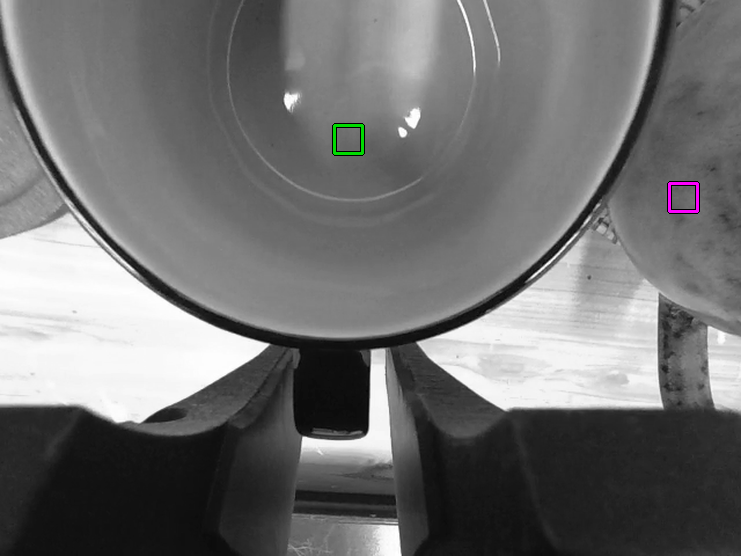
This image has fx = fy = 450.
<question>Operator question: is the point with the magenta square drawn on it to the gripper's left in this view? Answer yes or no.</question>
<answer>No</answer>
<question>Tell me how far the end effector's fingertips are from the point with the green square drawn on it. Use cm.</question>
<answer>6</answer>
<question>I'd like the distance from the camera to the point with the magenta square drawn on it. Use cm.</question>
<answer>10</answer>
